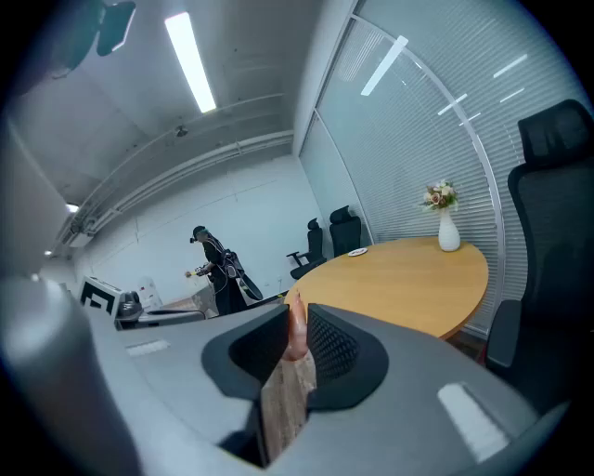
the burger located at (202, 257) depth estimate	No burger in this image.
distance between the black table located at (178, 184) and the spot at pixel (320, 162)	No black table visible.
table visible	Yes.
